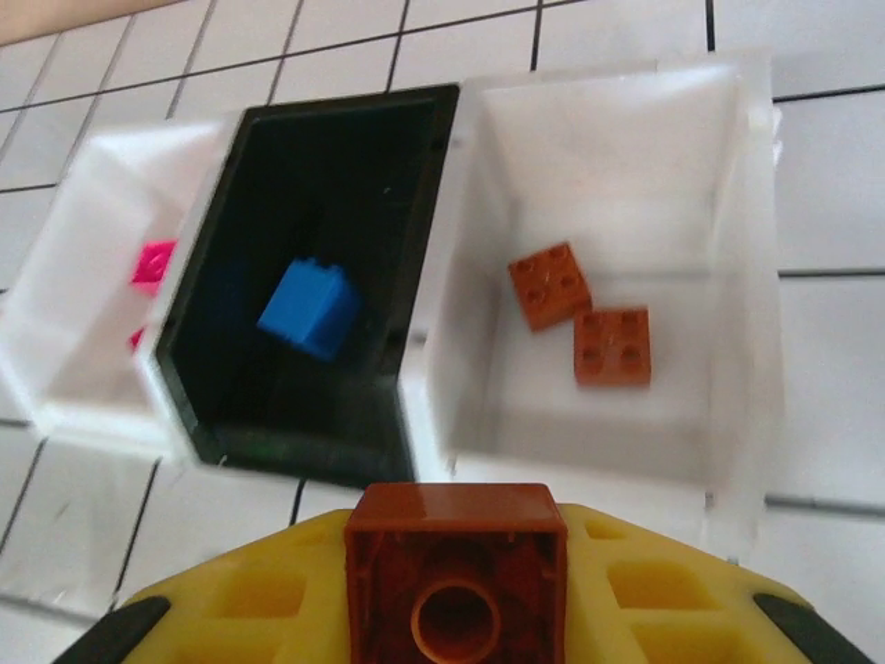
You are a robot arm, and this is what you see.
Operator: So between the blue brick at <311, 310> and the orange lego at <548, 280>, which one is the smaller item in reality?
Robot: the orange lego
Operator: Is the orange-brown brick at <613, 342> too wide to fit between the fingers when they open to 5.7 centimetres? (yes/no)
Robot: no
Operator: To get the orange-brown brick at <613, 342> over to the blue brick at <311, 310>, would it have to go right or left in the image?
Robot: left
